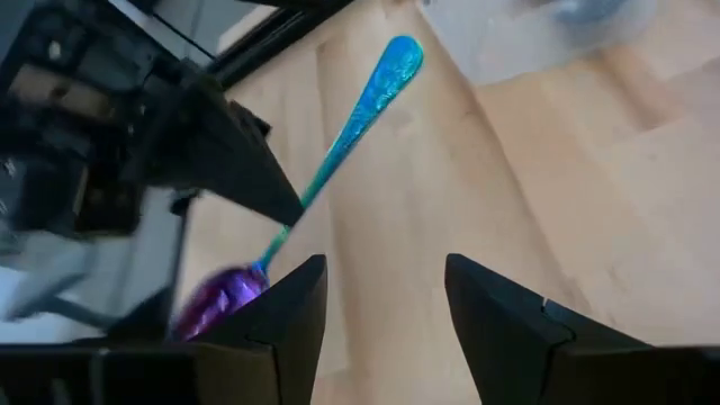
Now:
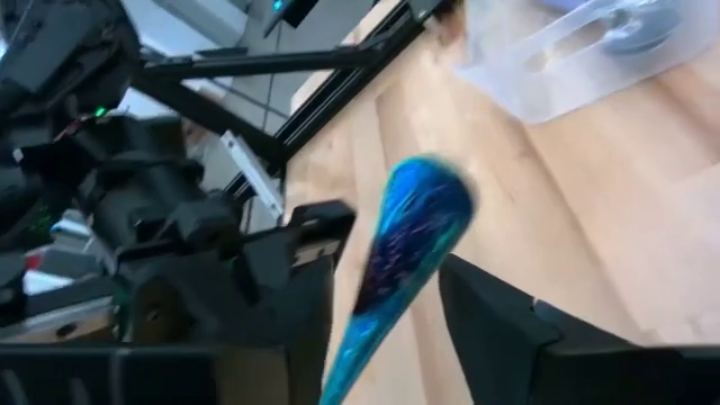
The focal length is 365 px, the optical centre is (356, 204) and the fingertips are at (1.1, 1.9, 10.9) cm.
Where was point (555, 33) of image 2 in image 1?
out of view
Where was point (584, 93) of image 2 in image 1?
[532, 58]
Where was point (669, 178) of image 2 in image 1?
[604, 142]
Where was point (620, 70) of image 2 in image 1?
[567, 39]
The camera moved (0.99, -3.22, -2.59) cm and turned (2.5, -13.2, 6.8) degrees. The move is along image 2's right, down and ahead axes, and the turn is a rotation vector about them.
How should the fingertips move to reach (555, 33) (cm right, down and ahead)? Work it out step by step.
In image 1: out of view, so can't triangulate
Depth ≈ 20.7 cm
Right of the camera ≈ 11.4 cm
Down from the camera ≈ -9.8 cm
Offset = (right, down, depth) − fingertips = (11.4, -9.8, 20.7) − (1.1, 1.9, 10.9) = (10.3, -11.7, 9.8) cm
Would closing now pinch that exact spot? no
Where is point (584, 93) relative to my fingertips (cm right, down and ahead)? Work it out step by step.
In image 1: (532, 58)
Lens distortion: small
With the camera's turn undone = (532, 58) rotated by (-2.5, 13.2, -6.8) degrees = (624, 29)
Shift in y = 29 − 93 = -64 px
Pixels from centre = 29 − 204 = -175 px
Depth = (focal length × move down − pixels from centre × move ahead) ÷ shift = (365 × (-3.22) − (-175) × (-2.59)) ÷ (-64) = (-1175.3 − 453.25) ÷ (-64) = -1628.55 ÷ (-64) = 25.4 cm
Right of the camera ≈ 16.0 cm
Down from the camera ≈ -7.8 cm
Offset = (right, down, depth) − fingertips = (16.0, -7.8, 25.4) − (1.1, 1.9, 10.9) = (14.9, -9.7, 14.5) cm
Would closing now pinch that exact spot? no
